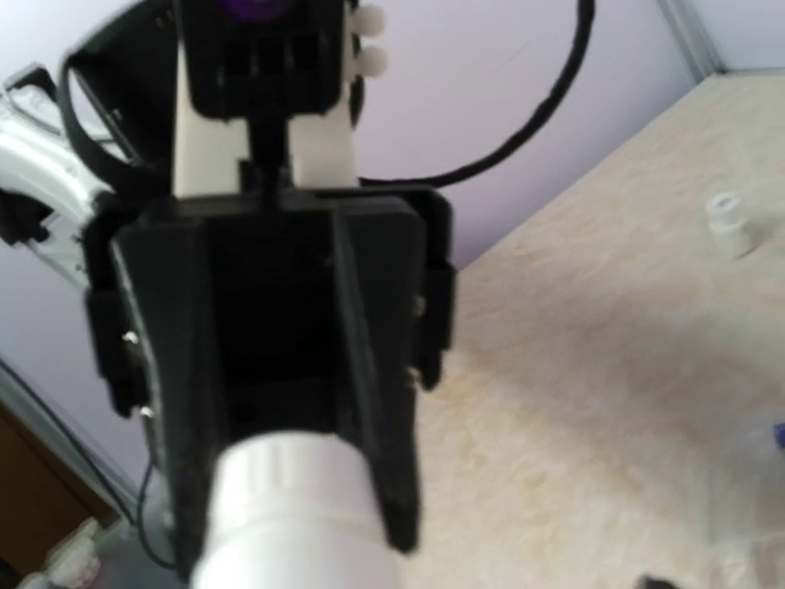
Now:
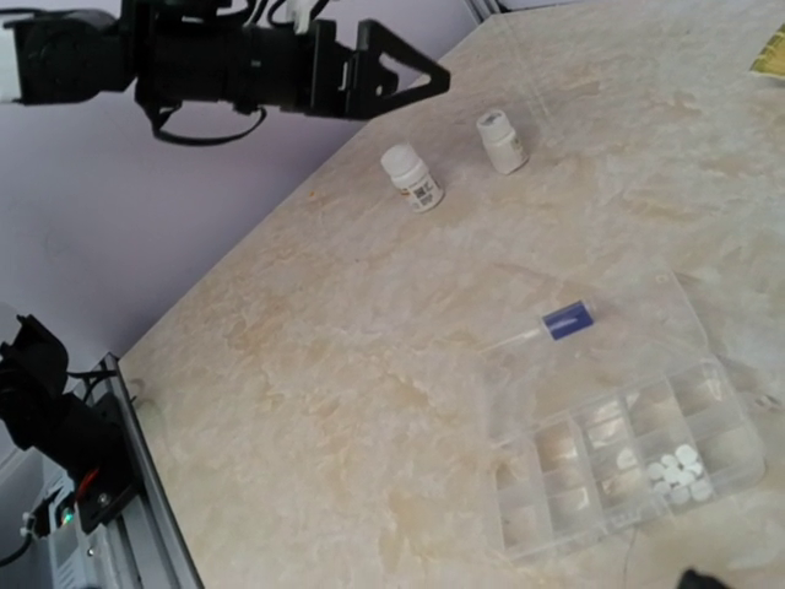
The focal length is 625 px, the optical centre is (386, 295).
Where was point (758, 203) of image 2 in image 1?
out of view
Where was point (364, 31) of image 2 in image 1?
moved
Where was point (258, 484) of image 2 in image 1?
[457, 544]
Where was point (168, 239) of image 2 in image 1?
hidden
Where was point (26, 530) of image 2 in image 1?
hidden
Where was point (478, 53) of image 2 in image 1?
[697, 118]
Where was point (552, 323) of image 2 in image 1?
[780, 433]
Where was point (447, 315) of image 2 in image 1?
[666, 404]
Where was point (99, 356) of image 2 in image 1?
hidden
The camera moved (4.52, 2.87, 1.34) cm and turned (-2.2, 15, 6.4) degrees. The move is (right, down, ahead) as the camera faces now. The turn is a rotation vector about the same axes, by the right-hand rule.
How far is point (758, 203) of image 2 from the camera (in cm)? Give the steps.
In image 1: out of view, so can't triangulate
Depth ≈ 33.9 cm
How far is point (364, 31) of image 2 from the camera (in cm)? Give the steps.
In image 1: it moved, so can't triangulate
Depth ≈ 39.0 cm
